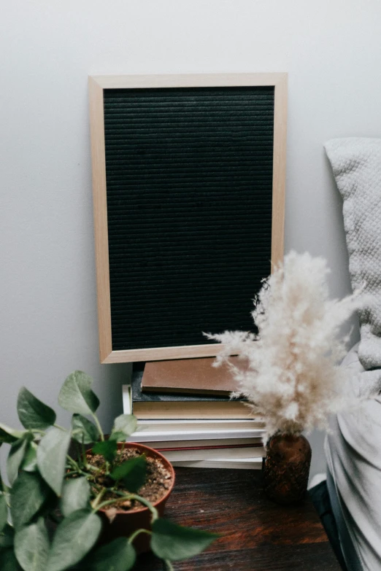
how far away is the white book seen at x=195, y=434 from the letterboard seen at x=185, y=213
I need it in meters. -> ~0.35 m
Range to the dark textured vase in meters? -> ~1.16 m
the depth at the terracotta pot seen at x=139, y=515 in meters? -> ~1.04 m
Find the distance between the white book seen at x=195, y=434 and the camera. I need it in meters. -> ~1.24 m
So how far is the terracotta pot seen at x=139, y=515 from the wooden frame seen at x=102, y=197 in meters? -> ~0.49 m
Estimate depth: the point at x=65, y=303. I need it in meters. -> ~1.39 m
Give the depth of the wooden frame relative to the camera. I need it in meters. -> ~1.28 m
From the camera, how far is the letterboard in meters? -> ~1.31 m
